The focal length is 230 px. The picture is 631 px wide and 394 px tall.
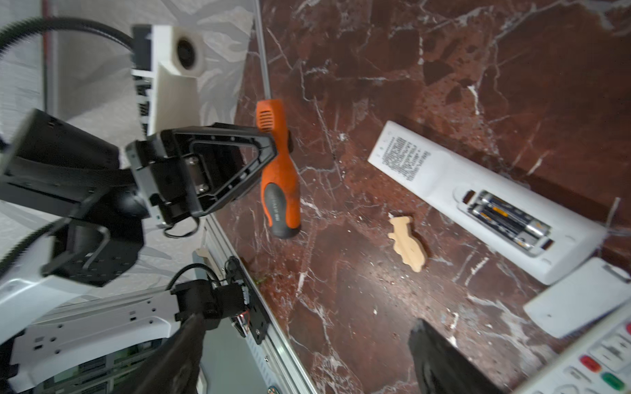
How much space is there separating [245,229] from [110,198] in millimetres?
348

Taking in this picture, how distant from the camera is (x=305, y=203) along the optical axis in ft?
1.276

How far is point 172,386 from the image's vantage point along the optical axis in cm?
7.2

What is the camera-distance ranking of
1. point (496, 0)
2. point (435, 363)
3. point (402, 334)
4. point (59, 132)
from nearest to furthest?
point (435, 363)
point (59, 132)
point (496, 0)
point (402, 334)

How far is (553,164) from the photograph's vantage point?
0.185 metres

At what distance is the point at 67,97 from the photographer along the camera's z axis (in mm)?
437

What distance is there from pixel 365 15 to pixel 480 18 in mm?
140

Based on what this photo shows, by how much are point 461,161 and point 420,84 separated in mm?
95

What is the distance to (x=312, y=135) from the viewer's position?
0.376m

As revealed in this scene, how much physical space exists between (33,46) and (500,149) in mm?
665

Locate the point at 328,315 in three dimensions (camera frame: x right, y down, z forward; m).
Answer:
(0.017, 0.166, 0.350)

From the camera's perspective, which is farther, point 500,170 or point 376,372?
point 376,372

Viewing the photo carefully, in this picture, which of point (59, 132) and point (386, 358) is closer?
point (59, 132)

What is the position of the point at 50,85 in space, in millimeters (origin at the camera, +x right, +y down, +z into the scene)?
(-472, -186, 387)

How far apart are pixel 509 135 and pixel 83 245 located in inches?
15.18

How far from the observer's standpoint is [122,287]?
0.672 meters

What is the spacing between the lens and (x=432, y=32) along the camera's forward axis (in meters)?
0.246

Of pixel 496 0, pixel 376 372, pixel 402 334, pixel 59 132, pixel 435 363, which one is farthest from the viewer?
pixel 376 372

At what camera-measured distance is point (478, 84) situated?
0.218m

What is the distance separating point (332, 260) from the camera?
0.343m

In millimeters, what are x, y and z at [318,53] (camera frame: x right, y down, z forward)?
(4, -212, 367)

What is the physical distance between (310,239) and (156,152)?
0.839 ft

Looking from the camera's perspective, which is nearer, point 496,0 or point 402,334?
point 496,0
